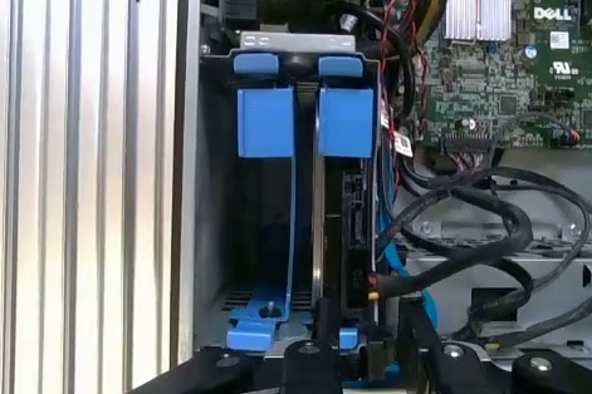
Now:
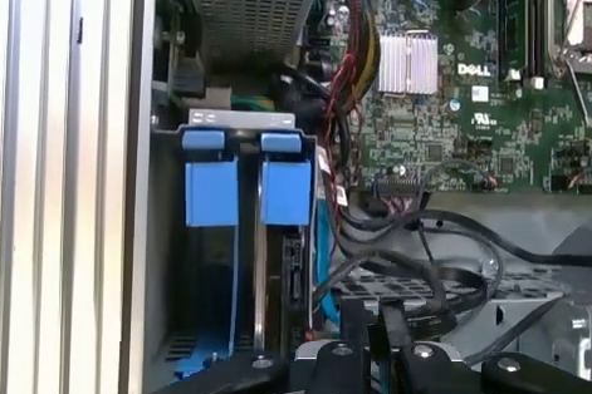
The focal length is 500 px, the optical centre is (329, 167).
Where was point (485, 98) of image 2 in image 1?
[566, 45]
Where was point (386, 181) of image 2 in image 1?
[454, 136]
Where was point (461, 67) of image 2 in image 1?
[538, 11]
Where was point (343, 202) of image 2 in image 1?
[408, 153]
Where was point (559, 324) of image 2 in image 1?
out of view
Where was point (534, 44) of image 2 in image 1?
out of view
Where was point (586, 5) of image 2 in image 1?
out of view
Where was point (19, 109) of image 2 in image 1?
[80, 67]
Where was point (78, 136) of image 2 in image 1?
[137, 93]
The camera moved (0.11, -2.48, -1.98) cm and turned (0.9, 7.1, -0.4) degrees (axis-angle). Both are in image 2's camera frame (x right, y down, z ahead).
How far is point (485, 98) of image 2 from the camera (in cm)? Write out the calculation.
Match in image 1: (566, 45)
Lens distortion: small
Corrected for the turn = (566, 45) rotated by (-0.9, -7.1, 0.4) degrees = (494, 60)
Parallax in y = 60 - 98 = -38 px
Pixels from centre = 60 - 167 = -107 px
Depth = (focal length * move down - pixels from centre * move ahead) / parallax = (500 * (-2.48) - (-107) * (-1.98)) / (-38) = (-1240 - 211.86) / (-38) = -1451.86 / (-38) = 38.2 cm
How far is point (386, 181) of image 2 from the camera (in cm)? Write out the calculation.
Match in image 1: (454, 136)
Lens distortion: small
Corrected for the turn = (454, 136) rotated by (-0.9, -7.1, 0.4) degrees = (390, 145)
Parallax in y = 145 - 181 = -36 px
Pixels from centre = 145 - 167 = -22 px
Depth = (focal length * move down - pixels from centre * move ahead) / parallax = (500 * (-2.48) - (-22) * (-1.98)) / (-36) = (-1240 - 43.56) / (-36) = -1283.56 / (-36) = 35.7 cm
